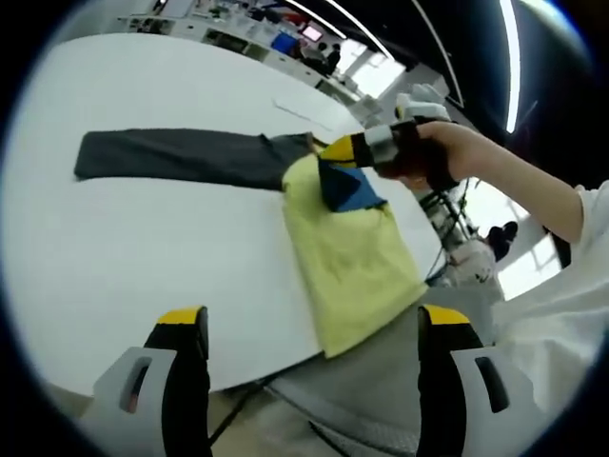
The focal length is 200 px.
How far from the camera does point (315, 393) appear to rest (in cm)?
15.2

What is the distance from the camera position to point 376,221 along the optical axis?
0.43m

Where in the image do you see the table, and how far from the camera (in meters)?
(143,248), 0.136 meters

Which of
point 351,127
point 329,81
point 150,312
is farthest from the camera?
point 329,81

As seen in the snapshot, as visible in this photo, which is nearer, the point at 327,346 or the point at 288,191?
the point at 327,346

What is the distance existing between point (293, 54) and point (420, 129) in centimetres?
257.1

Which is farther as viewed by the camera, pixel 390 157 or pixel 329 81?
pixel 329 81

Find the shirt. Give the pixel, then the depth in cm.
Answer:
[352,257], 29.7 cm

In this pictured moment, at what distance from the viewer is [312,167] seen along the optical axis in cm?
40.2

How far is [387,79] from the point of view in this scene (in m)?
4.29

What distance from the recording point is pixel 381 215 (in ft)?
1.53

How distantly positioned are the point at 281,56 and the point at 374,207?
2.30 m

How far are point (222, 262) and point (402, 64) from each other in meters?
6.38

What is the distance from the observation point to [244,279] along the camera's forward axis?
7.48 inches

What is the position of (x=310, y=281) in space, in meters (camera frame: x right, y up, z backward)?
(-0.002, -0.067, -0.228)

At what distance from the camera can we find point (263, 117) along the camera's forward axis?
1.367 feet

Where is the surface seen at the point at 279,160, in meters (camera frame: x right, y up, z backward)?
(-0.058, 0.110, -0.337)

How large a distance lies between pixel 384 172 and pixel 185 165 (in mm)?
258

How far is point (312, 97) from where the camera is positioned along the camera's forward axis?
85.0 centimetres
